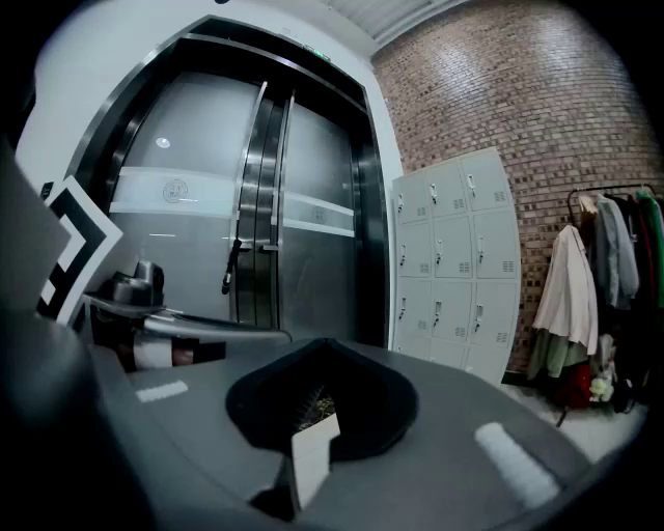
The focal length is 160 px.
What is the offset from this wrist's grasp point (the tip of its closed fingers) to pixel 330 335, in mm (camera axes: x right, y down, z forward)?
(0, 466, 962)

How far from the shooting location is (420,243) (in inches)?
43.74

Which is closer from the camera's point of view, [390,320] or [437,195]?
[437,195]

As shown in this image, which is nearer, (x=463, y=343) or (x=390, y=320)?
(x=463, y=343)

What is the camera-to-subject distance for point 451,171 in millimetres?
885

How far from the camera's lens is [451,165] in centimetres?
87.8

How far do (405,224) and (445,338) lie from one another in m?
0.94

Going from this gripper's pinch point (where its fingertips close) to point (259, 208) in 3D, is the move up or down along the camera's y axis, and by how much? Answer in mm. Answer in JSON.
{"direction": "up", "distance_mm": 365}

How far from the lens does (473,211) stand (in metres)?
0.80

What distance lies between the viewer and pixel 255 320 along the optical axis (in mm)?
787

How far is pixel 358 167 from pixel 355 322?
1422mm

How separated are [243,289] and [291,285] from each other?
272mm

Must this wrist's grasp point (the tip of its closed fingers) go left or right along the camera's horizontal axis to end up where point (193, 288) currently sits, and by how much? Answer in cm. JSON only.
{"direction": "left", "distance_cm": 66.1}

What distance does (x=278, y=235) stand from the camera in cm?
87.7

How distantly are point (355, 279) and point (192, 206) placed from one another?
1.19 metres

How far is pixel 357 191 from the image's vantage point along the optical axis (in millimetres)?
1350

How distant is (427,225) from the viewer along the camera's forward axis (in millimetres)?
1063

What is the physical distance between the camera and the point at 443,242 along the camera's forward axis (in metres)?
0.97

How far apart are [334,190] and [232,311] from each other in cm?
110.1

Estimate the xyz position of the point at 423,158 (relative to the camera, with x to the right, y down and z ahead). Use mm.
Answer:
(1018, -1163, 1387)

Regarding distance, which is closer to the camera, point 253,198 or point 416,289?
point 253,198

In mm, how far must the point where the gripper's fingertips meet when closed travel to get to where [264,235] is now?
843

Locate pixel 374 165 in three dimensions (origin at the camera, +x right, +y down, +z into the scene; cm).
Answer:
(37.8, -87.3, 123.4)

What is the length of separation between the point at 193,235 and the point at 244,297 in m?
0.41

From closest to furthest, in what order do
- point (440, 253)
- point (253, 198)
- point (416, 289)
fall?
point (253, 198) < point (440, 253) < point (416, 289)

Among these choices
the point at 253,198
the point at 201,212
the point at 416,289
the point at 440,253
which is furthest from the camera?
the point at 416,289

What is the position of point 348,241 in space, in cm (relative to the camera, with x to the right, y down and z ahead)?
(13.3, -18.0, 124.2)
